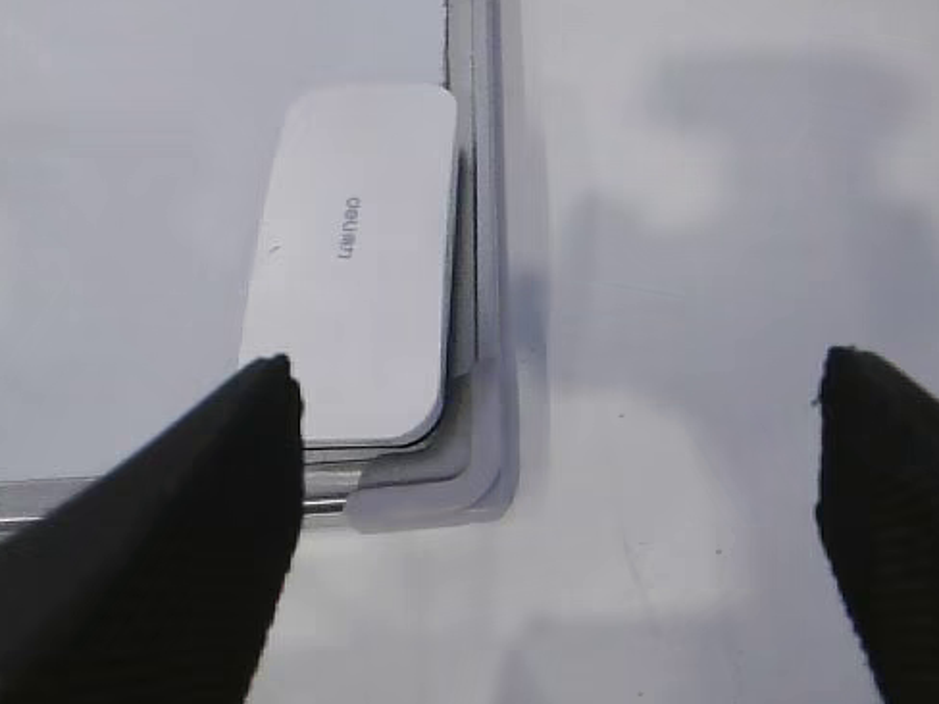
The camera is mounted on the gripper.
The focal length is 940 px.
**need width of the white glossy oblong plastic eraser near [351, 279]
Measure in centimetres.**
Around 6.3 centimetres

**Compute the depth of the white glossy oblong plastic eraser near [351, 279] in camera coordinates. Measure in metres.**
Around 0.297 metres

